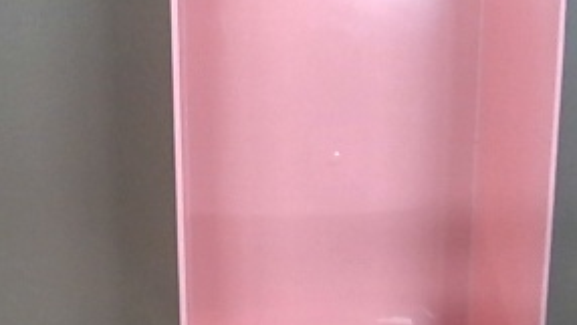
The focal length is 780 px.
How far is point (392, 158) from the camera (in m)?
0.591
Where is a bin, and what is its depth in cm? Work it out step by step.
Location: (521, 146)
Opposite edges: (177, 168), (556, 162)
Apparent size = √((556 − 177)² + (168 − 162)²) = 379 px
Real size ≈ 25.9 cm
Distance = focal length × real size / apparent size = 780 × 25.9 / 379 = 53.3 cm
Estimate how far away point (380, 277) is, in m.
0.609
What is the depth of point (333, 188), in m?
0.593
